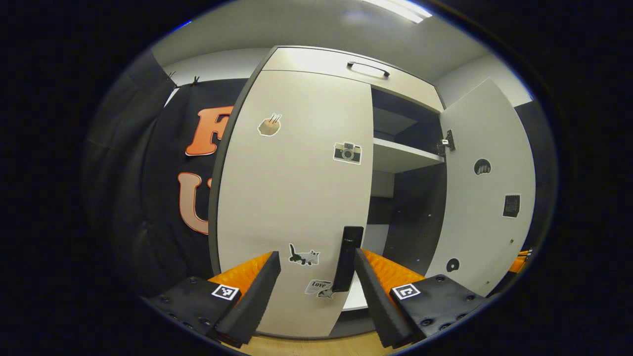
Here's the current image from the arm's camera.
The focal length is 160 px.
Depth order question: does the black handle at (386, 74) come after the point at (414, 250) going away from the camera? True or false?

false

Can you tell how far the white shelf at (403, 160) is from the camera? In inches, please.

around 14.7 in

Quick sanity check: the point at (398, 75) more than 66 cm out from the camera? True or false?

false

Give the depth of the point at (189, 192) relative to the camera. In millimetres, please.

around 560 mm

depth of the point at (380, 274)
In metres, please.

around 0.089 m

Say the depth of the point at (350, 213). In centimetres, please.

around 24.7 cm

